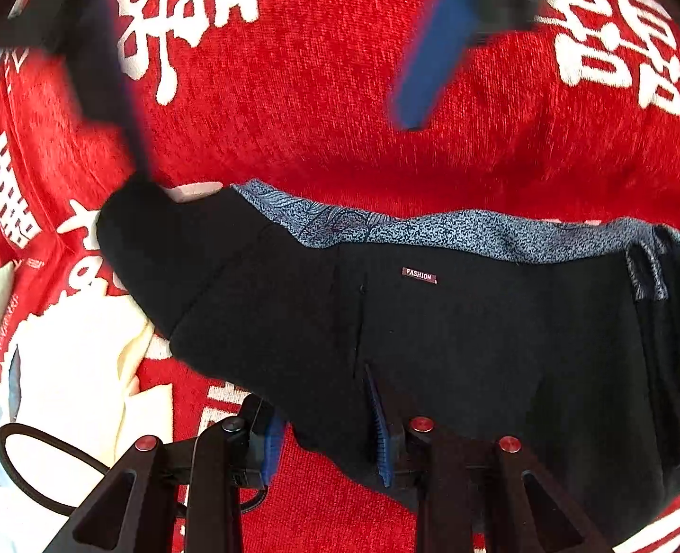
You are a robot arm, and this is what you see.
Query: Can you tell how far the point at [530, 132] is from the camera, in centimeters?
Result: 16.9 centimeters
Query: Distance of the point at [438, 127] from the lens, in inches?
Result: 7.5 inches
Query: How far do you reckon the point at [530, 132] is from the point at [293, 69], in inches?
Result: 7.3 inches
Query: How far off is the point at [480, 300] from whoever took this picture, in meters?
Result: 0.174 meters
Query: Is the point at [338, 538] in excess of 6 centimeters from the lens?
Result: yes
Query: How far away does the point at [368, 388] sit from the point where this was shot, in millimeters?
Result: 97 millimeters
